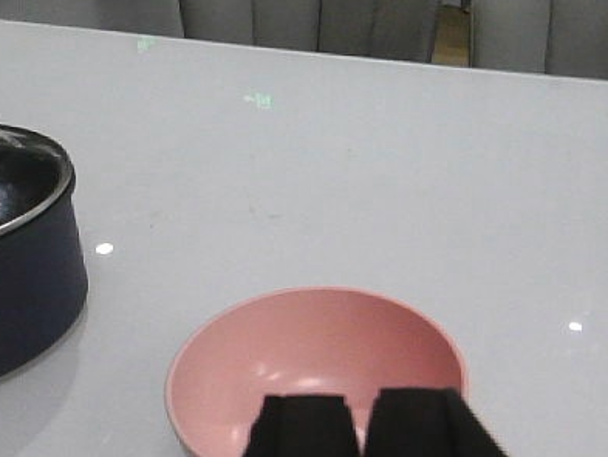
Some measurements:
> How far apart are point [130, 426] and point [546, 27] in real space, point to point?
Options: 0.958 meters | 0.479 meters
0.958 meters
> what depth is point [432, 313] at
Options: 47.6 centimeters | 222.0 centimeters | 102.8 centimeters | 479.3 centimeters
47.6 centimeters
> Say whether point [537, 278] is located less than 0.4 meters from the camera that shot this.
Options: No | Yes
No
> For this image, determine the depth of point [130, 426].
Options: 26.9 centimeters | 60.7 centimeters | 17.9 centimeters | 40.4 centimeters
40.4 centimeters
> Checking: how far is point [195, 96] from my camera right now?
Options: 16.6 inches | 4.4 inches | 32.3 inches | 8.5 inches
32.3 inches
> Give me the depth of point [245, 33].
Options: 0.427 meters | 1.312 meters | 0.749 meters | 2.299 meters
1.312 meters
